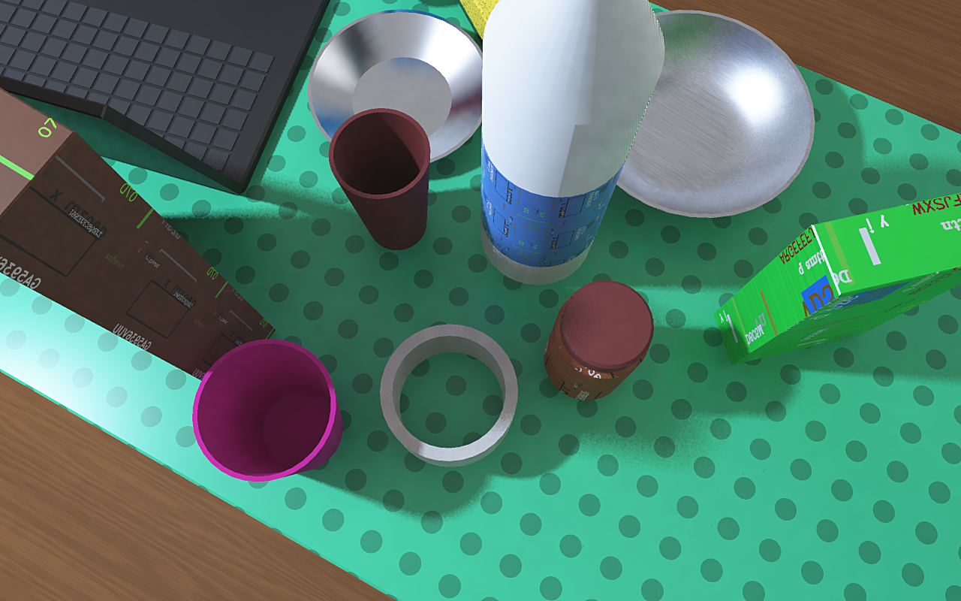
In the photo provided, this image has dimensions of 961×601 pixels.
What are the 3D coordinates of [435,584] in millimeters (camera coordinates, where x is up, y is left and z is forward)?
(-194, 31, 494)

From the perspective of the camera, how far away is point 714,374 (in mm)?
538

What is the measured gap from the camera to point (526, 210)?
43.6 centimetres

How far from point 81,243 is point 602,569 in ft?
1.244

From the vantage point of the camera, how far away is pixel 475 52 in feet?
1.953

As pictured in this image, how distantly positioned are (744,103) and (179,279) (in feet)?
1.497

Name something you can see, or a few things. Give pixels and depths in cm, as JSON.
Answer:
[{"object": "jar", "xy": [597, 339], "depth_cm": 43.7}]

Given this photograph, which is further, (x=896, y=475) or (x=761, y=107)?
(x=761, y=107)

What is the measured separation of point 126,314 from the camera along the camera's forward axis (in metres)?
0.364

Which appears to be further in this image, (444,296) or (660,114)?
(660,114)

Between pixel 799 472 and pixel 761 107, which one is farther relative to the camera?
pixel 761 107

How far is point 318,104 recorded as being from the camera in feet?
1.910

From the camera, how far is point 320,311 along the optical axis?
552 millimetres

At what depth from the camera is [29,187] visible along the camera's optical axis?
26.8 cm

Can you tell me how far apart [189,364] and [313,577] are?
3.387 feet

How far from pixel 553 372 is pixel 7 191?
13.43 inches

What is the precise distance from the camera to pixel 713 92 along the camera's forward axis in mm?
604

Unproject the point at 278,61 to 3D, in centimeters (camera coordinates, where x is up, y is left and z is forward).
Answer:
(20.0, 16.8, 60.4)
